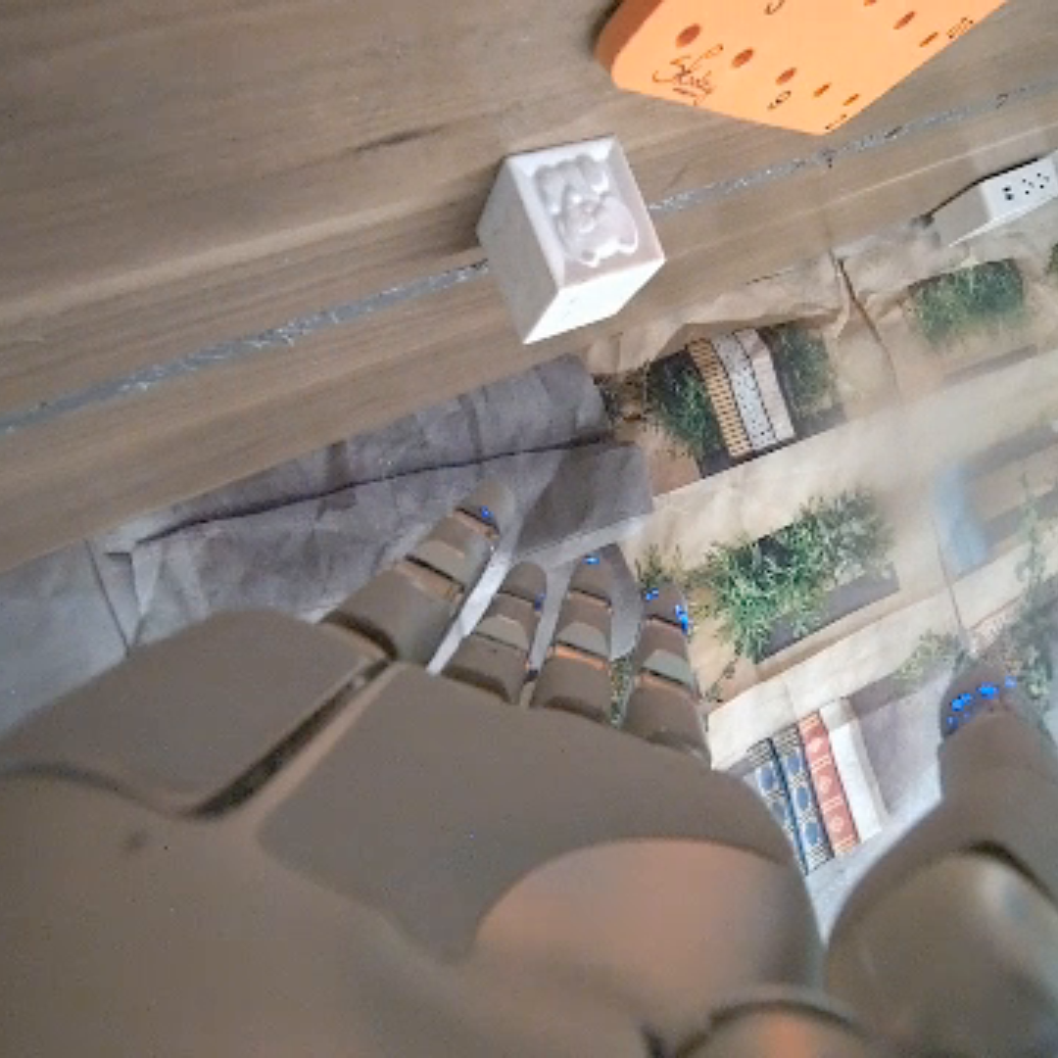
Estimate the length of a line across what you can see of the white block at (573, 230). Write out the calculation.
True span ≈ 6.9 cm
Endpoints: (490, 264), (643, 203)
Span in pixels = √((643 - 490)² + (264 - 203)²) = 165 px
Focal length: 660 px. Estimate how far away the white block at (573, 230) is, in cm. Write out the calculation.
Depth = focal length × true span / span in pixels = 660 × 6.9 / 165 = 27.6 cm
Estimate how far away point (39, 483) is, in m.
0.339
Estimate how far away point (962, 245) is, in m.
0.826
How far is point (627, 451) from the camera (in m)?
0.624
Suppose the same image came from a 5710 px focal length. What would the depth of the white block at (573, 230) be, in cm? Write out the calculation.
Depth = focal length × true span / span in pixels = 5710 × 6.9 / 165 = 238.8 cm
